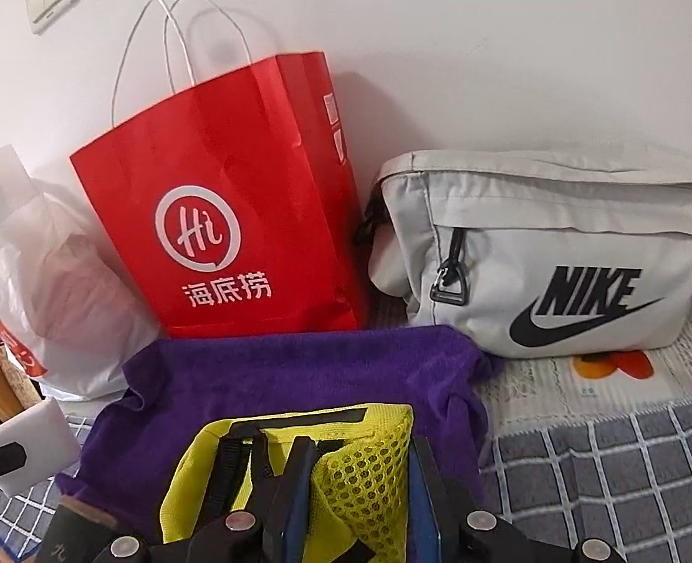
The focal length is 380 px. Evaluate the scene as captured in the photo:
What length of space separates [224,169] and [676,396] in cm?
42.1

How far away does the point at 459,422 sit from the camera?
23.9 centimetres

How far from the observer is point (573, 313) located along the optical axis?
0.268 metres

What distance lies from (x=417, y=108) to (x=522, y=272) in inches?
7.67

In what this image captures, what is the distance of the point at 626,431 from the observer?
221 mm

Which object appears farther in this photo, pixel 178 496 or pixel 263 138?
pixel 263 138

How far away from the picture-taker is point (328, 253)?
314 mm

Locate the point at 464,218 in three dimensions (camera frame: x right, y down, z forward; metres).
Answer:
(0.089, -0.050, 0.280)

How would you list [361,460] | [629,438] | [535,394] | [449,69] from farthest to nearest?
[449,69] → [535,394] → [629,438] → [361,460]

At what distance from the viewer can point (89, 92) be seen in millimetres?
360

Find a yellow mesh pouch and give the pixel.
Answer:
[365,492]

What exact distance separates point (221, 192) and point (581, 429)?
0.336 m

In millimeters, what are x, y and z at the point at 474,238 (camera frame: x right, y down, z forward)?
(98, -35, 283)

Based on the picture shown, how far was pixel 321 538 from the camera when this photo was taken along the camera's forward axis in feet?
0.285

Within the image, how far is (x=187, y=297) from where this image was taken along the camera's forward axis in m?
0.363

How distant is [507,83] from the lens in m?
0.323

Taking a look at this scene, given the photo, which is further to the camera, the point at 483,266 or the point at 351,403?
the point at 351,403

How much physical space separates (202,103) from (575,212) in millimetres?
289
